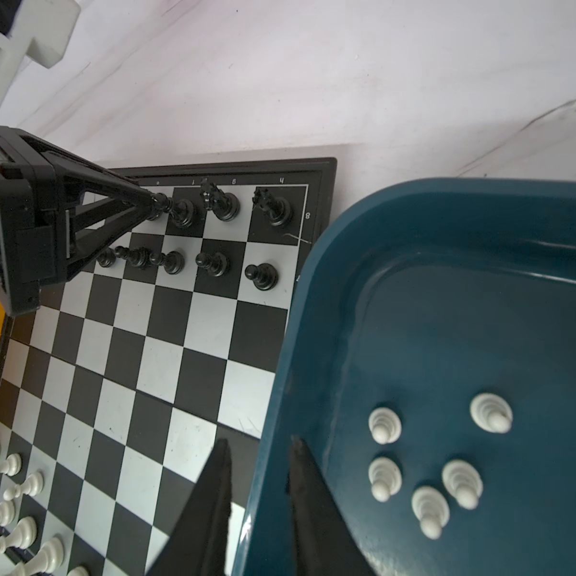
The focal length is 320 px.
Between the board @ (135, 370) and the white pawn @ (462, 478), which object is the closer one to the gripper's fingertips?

the white pawn

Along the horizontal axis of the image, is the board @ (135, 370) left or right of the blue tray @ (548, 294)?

left

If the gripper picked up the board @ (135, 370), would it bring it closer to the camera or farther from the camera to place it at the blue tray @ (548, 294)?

closer

